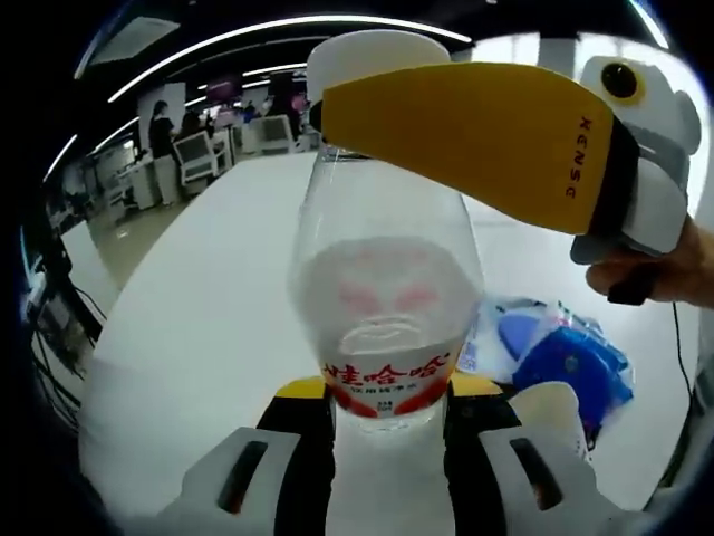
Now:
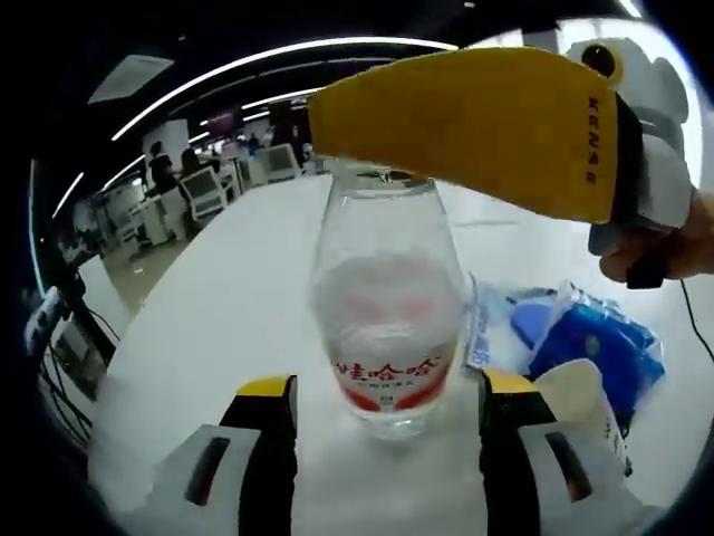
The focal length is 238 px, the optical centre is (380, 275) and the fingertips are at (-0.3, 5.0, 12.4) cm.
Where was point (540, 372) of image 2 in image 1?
[523, 386]
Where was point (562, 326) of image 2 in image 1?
[546, 344]
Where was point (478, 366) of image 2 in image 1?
[465, 371]
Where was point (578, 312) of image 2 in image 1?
[562, 333]
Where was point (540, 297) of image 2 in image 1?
[527, 308]
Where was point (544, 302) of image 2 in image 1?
[532, 313]
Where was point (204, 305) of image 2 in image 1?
[194, 287]
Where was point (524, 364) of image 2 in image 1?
[508, 374]
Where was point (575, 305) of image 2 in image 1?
[560, 327]
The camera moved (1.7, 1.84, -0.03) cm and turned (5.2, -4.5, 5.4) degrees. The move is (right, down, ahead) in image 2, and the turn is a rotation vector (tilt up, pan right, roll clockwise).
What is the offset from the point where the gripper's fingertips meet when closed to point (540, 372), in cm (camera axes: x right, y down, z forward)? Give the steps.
Same point in image 1: (523, 386)
Lens distortion: noticeable, but triangulation still works here
Without the rotation = (523, 386) rotated by (-5.2, 4.5, -5.4) degrees = (570, 404)
Disparity in y = 404 - 372 = 32 px
Pixels from centre = 404 - 275 = 129 px
Depth = (focal length * move down - pixels from centre * move ahead) / disparity = (238 * 1.84 - 129 * (-0.03)) / 32 = (437.92 - (-3.87)) / 32 = 441.79 / 32 = 13.8 cm
Right of the camera: about 12.0 cm
Down from the camera: about 7.3 cm
From the fingertips = (right, down, depth) - fingertips = (12.0, 7.3, 13.8) - (-0.3, 5.0, 12.4) = (12.3, 2.3, 1.4) cm
Would the fingertips close on that exact spot? no
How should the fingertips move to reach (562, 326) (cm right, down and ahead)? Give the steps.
Same point in image 1: (546, 344)
Lens distortion: noticeable, but triangulation still works here
Without the rotation = (546, 344) rotated by (-5.2, 4.5, -5.4) degrees = (589, 355)
Disparity in y = 355 - 326 = 29 px
Pixels from centre = 355 - 275 = 80 px
Depth = (focal length * move down - pixels from centre * move ahead) / disparity = (238 * 1.84 - 80 * (-0.03)) / 29 = (437.92 - (-2.4)) / 29 = 440.32 / 29 = 15.2 cm
Right of the camera: about 15.2 cm
Down from the camera: about 4.3 cm
From the fingertips = (right, down, depth) - fingertips = (15.2, 4.3, 15.2) - (-0.3, 5.0, 12.4) = (15.5, -0.7, 2.8) cm
Would the fingertips close on that exact spot? no
